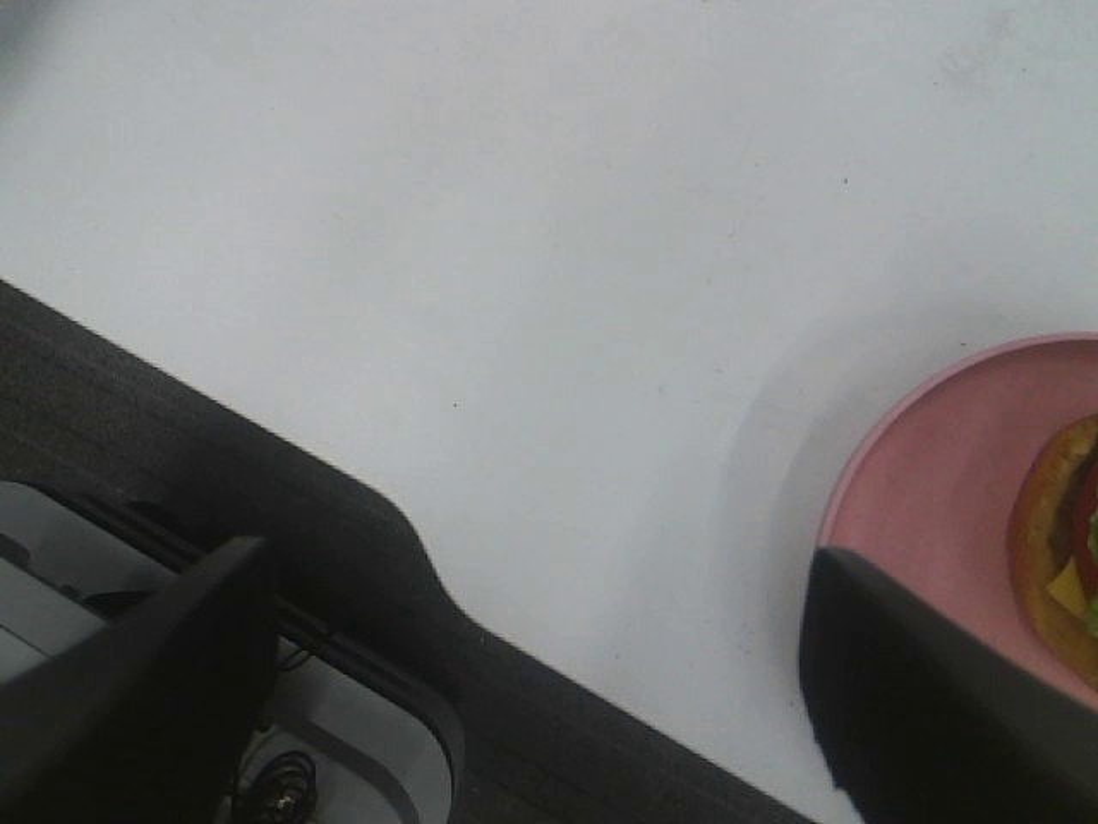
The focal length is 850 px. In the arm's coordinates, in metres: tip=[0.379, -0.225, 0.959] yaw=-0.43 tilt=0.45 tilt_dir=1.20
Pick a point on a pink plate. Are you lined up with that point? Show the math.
Pink plate: at (923, 496)
Going straight down, the gripper lands at: (552, 507)
Gap right in the image: about 0.142 m
Gap up in the image: about 0.006 m
Image right, in the arm's axes = (cos(yaw), sin(yaw)) = (cos(-0.43), sin(-0.43)) = (0.909, -0.417)
Image up, in the arm's axes = (-sin(yaw), cos(yaw)) = (0.417, 0.909)
Move = gap right * image right + gap up * image up = 0.142 * (0.909, -0.417) + 0.006 * (0.417, 0.909) = (0.132, -0.054) m
New position = tip + move = (0.379, -0.225) + (0.132, -0.054) = (0.511, -0.279) m
Distance to move = sqrt(0.132^2 + (-0.054)^2) = 0.143 m
Lined up (within 0.02 m)? 0.143 >= 0.02, so no
